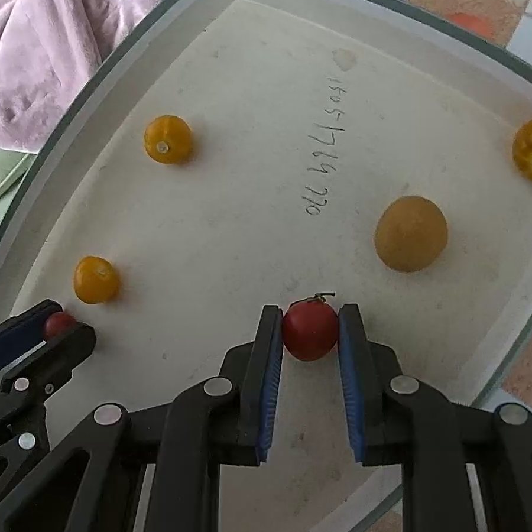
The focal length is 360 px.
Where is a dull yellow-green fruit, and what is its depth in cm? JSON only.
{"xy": [411, 233], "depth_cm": 11.2}
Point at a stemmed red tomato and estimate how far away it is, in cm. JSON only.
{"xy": [310, 330], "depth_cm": 11.1}
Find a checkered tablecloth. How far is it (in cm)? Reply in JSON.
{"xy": [524, 17], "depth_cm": 15.4}
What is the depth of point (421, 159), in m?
0.138
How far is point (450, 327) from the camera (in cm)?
12.2
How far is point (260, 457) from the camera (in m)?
0.064
